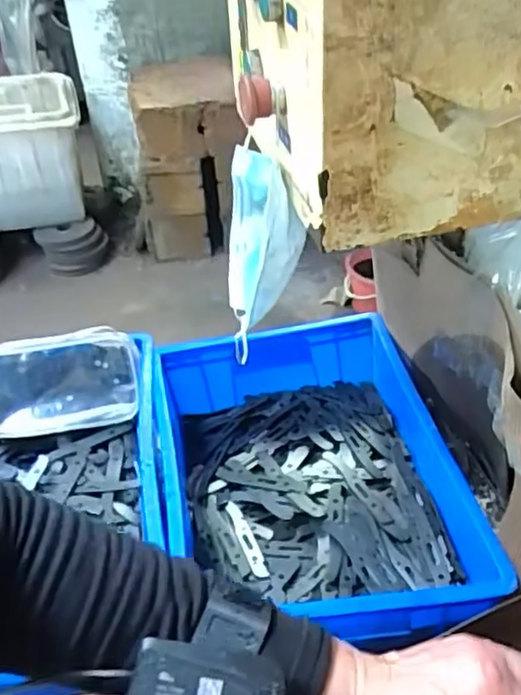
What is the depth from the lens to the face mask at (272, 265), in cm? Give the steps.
Opposite edges: (250, 137), (243, 365)
Actual size across the line of sight ≈ 21.6 cm
Size in pixels = √((250 - 243)² + (365 - 137)²) = 228 px
Focal length ≈ 660 px
Depth = focal length × actual size / size in pixels = 660 × 21.6 / 228 = 62.5 cm
